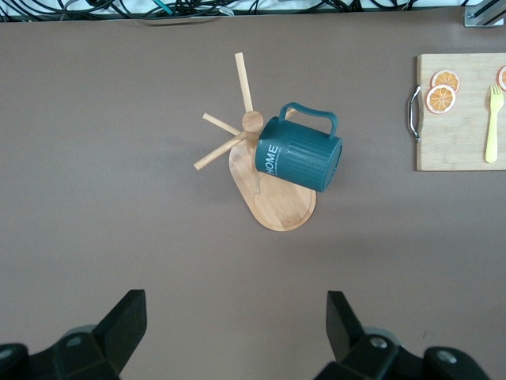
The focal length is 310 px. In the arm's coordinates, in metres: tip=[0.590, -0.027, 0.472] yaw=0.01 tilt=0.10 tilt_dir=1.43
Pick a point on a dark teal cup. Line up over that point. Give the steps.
Dark teal cup: at (296, 153)
Where the gripper would land: (248, 225)
Gap right in the image ≈ 0.067 m
Gap up in the image ≈ 0.112 m
Image right, in the arm's axes = (cos(yaw), sin(yaw)) = (cos(0.01), sin(0.01)) = (1.000, 0.010)
Image up, in the arm's axes = (-sin(yaw), cos(yaw)) = (-0.010, 1.000)
Move = gap right × image right + gap up × image up = 0.067 × (1.000, 0.010) + 0.112 × (-0.010, 1.000) = (0.066, 0.113) m
Target = tip + move = (0.590, -0.027) + (0.066, 0.113) = (0.656, 0.086) m
Distance to move = √(0.066² + 0.113²) = 0.131 m
Lined up to begin with (within 0.02 m)? 0.131 ≥ 0.02, so no
